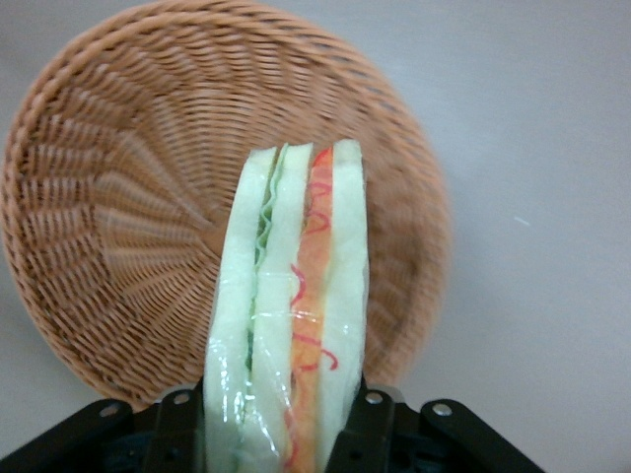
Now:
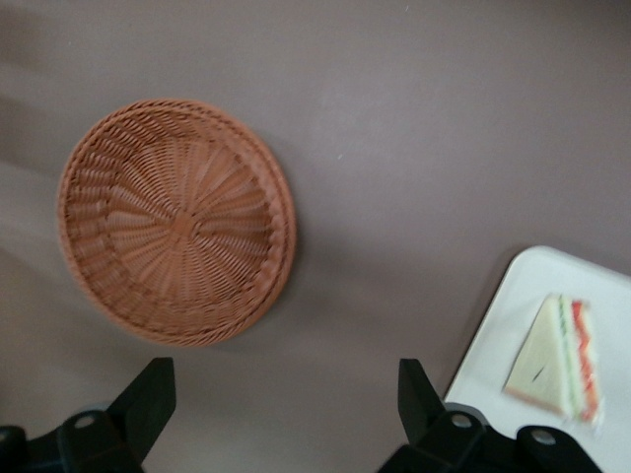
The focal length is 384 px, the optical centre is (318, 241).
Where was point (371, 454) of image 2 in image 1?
out of view
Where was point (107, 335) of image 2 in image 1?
[49, 347]
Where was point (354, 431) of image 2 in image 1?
out of view
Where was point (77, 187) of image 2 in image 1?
[56, 117]
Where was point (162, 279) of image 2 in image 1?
[162, 304]
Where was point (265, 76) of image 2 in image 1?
[462, 37]
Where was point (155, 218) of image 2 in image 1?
[183, 212]
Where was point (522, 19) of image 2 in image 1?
out of view
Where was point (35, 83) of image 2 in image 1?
out of view
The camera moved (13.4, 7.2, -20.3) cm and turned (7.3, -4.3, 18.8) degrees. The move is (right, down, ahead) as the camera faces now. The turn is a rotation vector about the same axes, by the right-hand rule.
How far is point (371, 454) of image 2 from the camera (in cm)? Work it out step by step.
In image 1: out of view, so can't triangulate
Estimated depth ~ 53.4 cm
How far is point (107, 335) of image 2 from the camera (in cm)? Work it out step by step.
In image 1: (49, 347)
Lens distortion: small
With the camera's turn undone = (49, 347) rotated by (-7.3, 4.3, -18.8) degrees = (132, 474)
Shift in y = 474 - 335 = 139 px
Pixels from centre = 474 - 241 = 233 px
Depth = (focal length * move down - pixels from centre * move ahead) / shift = (384 * 7.2 - 233 * (-20.3)) / 139 = (2764.8 - (-4729.9)) / 139 = 7494.7 / 139 = 53.9 cm
